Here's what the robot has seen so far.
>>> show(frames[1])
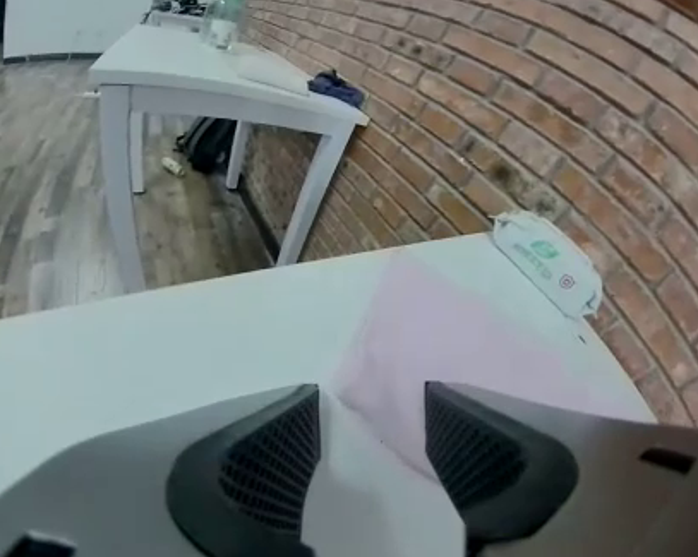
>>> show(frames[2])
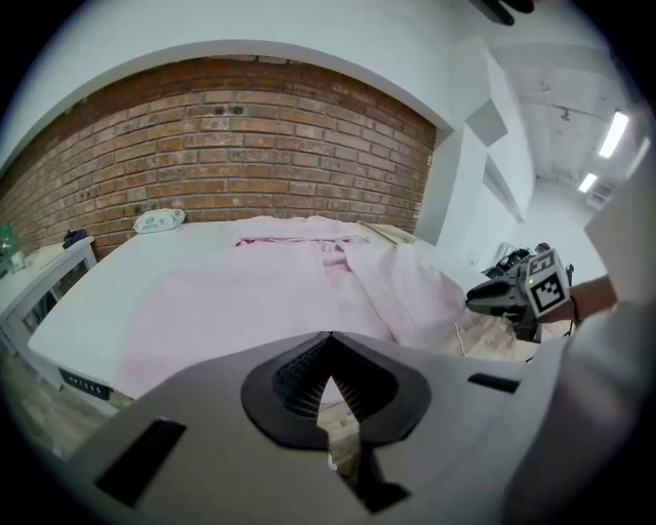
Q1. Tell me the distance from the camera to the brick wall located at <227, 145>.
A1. about 17.2 inches

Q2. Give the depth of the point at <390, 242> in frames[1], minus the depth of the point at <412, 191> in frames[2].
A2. -7.8 inches

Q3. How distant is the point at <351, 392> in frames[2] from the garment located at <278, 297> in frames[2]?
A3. about 5.9 inches

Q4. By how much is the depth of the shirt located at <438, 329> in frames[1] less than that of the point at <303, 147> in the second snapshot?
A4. 14.7 inches

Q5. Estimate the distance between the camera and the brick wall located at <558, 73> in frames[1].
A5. about 10.9 inches

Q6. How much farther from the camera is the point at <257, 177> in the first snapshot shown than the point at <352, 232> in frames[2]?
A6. 24.3 inches

